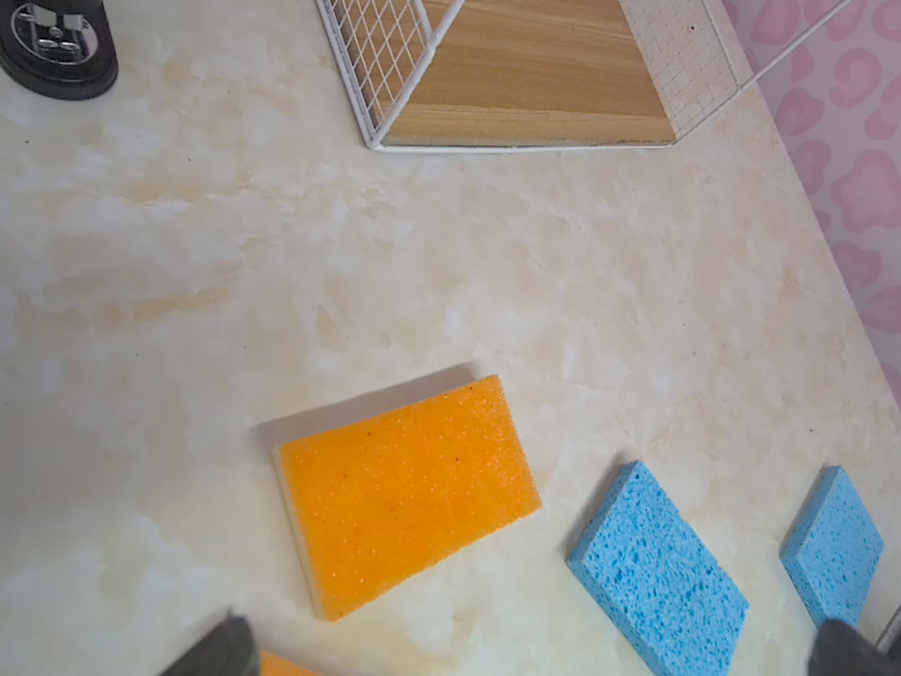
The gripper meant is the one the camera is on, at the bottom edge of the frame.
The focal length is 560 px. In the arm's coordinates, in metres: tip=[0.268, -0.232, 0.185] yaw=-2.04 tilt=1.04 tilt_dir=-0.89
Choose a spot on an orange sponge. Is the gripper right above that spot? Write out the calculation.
Orange sponge: at (412, 481)
Spot straight below the gripper: (270, 634)
Offset right in the image: about 0.047 m
Offset up in the image: about 0.058 m
Image right, in the arm's axes = (cos(yaw), sin(yaw)) = (cos(-2.04), sin(-2.04)) = (-0.452, -0.892)
Image up, in the arm's axes = (-sin(yaw), cos(yaw)) = (0.892, -0.452)
Move = offset right * image right + offset up * image up = 0.047 * (-0.452, -0.892) + 0.058 * (0.892, -0.452) = (0.030, -0.068) m
New position = tip + move = (0.268, -0.232) + (0.030, -0.068) = (0.298, -0.300) m
Length of the move = sqrt(0.030^2 + (-0.068)^2) = 0.074 m
Lined up (within 0.02 m)? 0.074 >= 0.02, so no
